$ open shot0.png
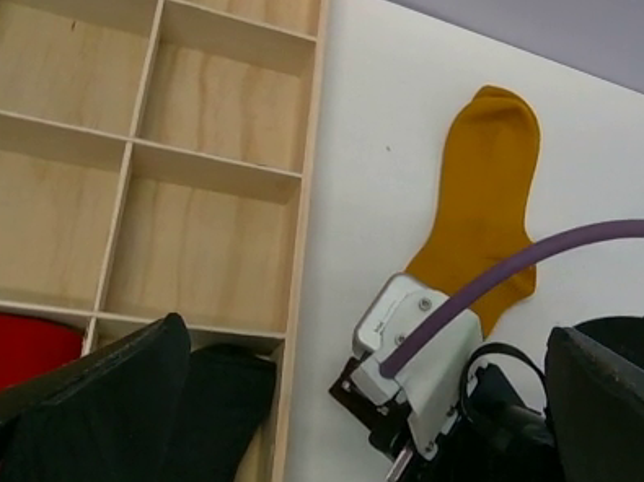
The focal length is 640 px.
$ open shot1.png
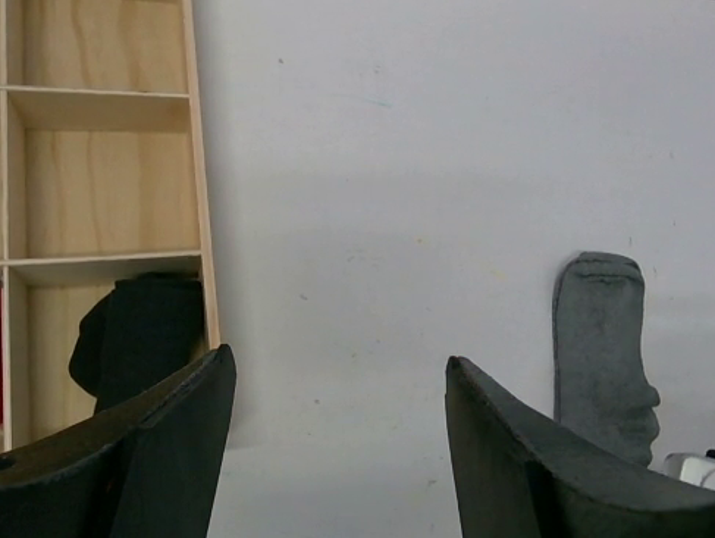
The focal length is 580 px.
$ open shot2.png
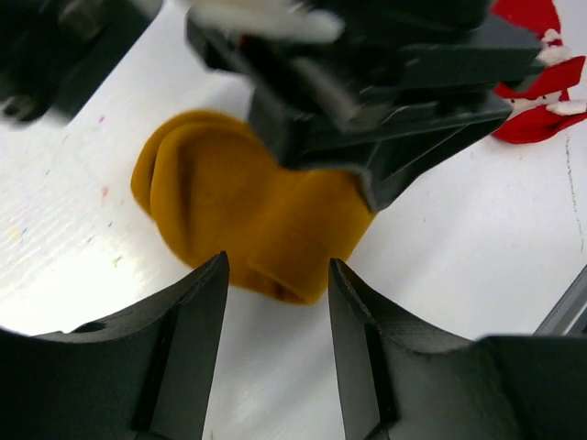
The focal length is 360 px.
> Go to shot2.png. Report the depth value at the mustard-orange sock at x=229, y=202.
20.2 cm
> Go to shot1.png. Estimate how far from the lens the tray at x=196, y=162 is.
37.1 cm
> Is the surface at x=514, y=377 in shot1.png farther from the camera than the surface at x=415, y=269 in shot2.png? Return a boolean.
true
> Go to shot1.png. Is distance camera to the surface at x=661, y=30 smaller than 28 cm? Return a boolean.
false
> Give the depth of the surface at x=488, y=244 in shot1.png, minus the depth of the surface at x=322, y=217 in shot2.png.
30.4 cm
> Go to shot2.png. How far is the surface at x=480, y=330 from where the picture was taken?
23.5 cm
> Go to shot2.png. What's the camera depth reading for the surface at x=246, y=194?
20.4 cm
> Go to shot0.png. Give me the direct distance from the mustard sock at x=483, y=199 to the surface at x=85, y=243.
29.6 cm
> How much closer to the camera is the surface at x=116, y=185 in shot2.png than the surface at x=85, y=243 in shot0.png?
21.8 cm
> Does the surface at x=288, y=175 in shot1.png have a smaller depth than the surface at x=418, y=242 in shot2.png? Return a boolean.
false
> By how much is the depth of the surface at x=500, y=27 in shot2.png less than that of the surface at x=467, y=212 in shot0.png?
39.9 cm
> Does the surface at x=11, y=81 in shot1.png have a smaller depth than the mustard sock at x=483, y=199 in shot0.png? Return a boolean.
true
